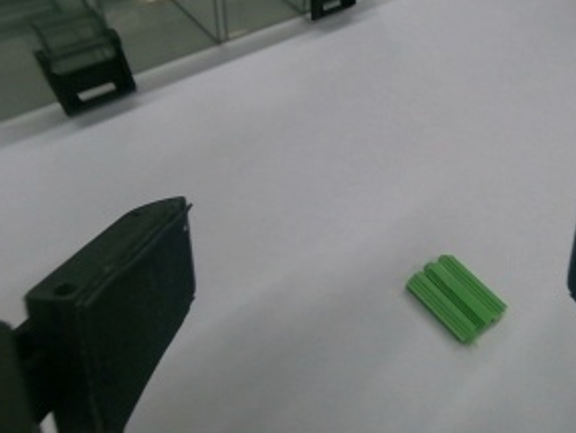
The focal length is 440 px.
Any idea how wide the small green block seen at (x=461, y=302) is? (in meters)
0.025 meters, roughly.

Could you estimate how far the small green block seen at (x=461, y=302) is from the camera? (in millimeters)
The depth is 137 millimeters.

